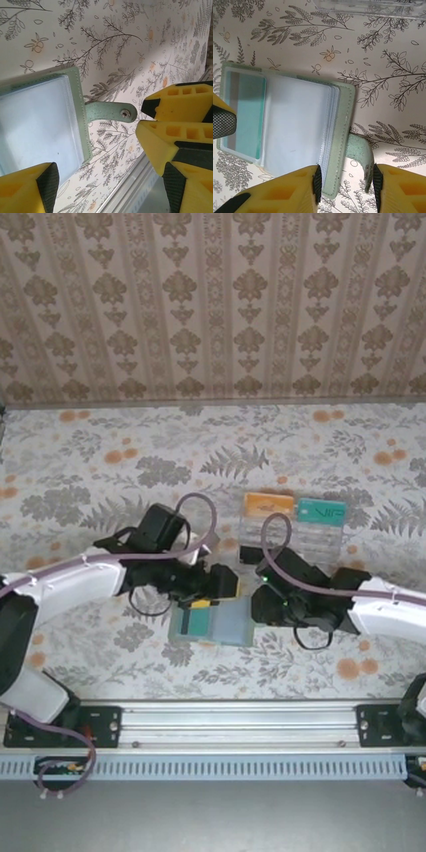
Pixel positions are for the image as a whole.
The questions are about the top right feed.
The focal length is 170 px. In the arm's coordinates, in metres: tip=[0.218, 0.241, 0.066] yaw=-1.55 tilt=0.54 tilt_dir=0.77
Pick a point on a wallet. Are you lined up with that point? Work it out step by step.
Wallet: pixel (297, 120)
Going straight down, the gripper lands at: (370, 147)
Gap right in the image: about -0.066 m
Gap up in the image: about 0.020 m
Image right, in the arm's axes = (cos(yaw), sin(yaw)) = (cos(-1.55), sin(-1.55)) = (0.021, -1.000)
Image up, in the arm's axes = (-sin(yaw), cos(yaw)) = (1.000, 0.021)
Move = gap right * image right + gap up * image up = -0.066 * (0.021, -1.000) + 0.020 * (1.000, 0.021) = (0.019, 0.066) m
Goal = tip + move = (0.218, 0.241) + (0.019, 0.066) = (0.237, 0.307) m
Distance to move = sqrt(0.019^2 + 0.066^2) = 0.069 m
Lined up (within 0.02 m)? 0.069 >= 0.02, so no
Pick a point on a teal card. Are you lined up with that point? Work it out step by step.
Teal card: pixel (244, 116)
Going straight down, the gripper lands at: (370, 147)
Gap right in the image: about -0.133 m
Gap up in the image: about 0.022 m
Image right, in the arm's axes = (cos(yaw), sin(yaw)) = (cos(-1.55), sin(-1.55)) = (0.021, -1.000)
Image up, in the arm's axes = (-sin(yaw), cos(yaw)) = (1.000, 0.021)
Move = gap right * image right + gap up * image up = -0.133 * (0.021, -1.000) + 0.022 * (1.000, 0.021) = (0.019, 0.133) m
Goal = tip + move = (0.218, 0.241) + (0.019, 0.133) = (0.237, 0.374) m
Distance to move = sqrt(0.019^2 + 0.133^2) = 0.134 m
Lined up (within 0.02 m)? 0.134 >= 0.02, so no
